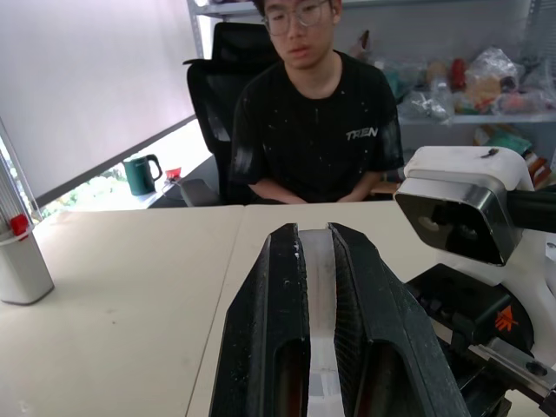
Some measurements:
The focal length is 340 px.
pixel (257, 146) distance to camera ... 93 cm.
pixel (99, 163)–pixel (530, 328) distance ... 117 cm.
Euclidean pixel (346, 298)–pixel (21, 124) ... 100 cm.
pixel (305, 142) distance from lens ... 92 cm.
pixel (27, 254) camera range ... 42 cm.
